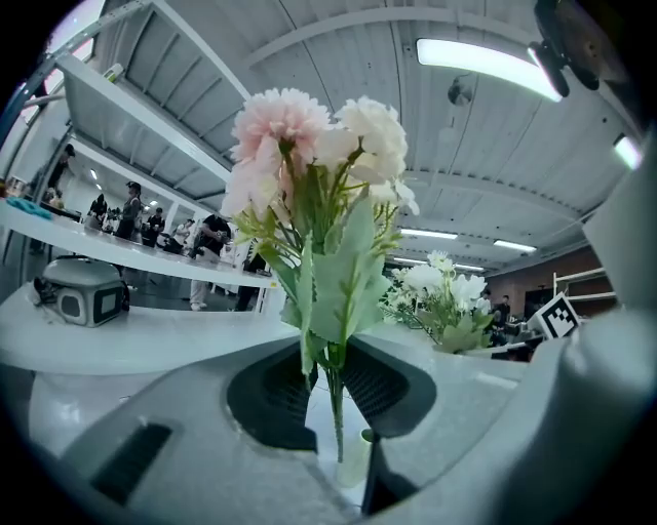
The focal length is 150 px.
How much distance separates the camera from the spot at pixel x=381, y=144? about 69 millimetres
Give me the depth of the spot at pixel x=441, y=235. about 2865 millimetres
Determine whether the spot at pixel x=294, y=178 is positioned farther from the camera than the spot at pixel x=321, y=392. Return a boolean. false
